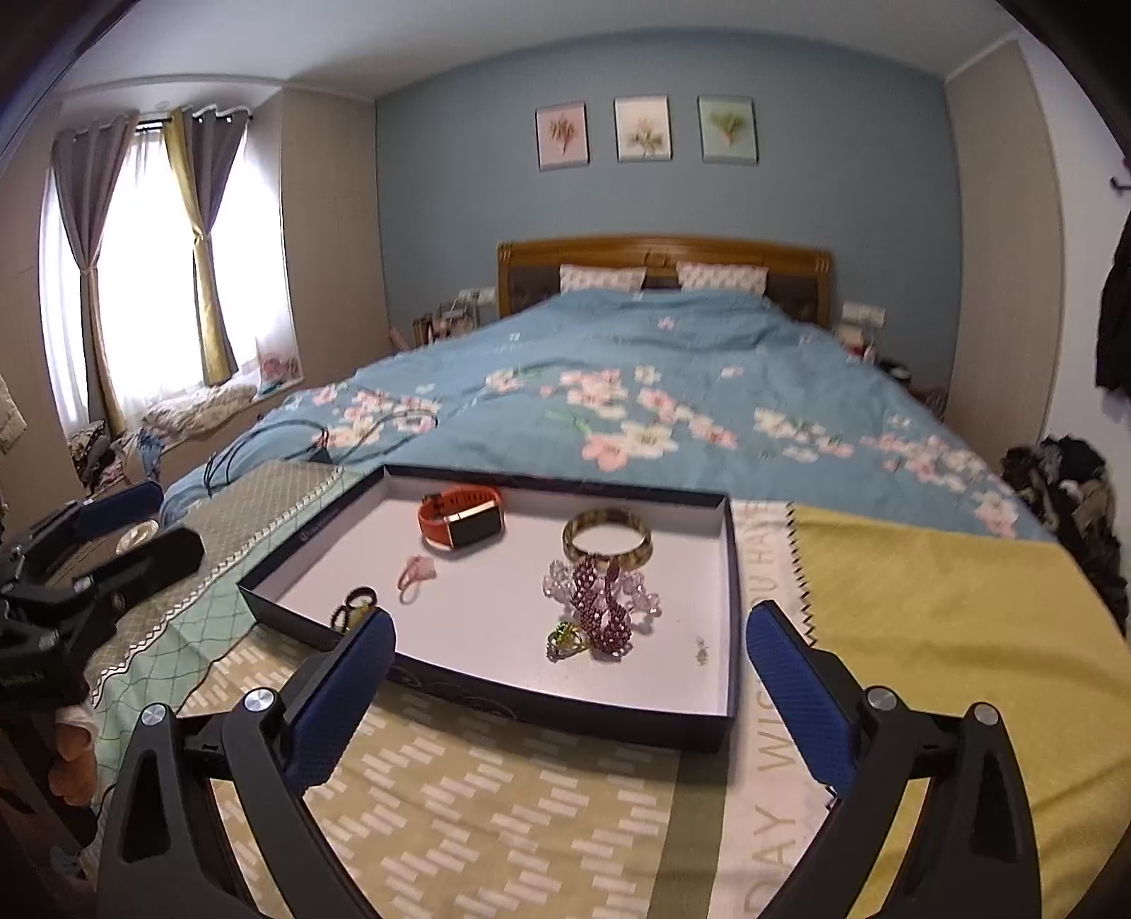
> hey which is further back, the orange watch located at [460, 525] or the shallow dark-rimmed tray located at [495, 700]
the orange watch
> Planning a pinch grasp: is the orange watch located at [460, 525] narrower than the 1 in finger gap? Answer yes or no.
no
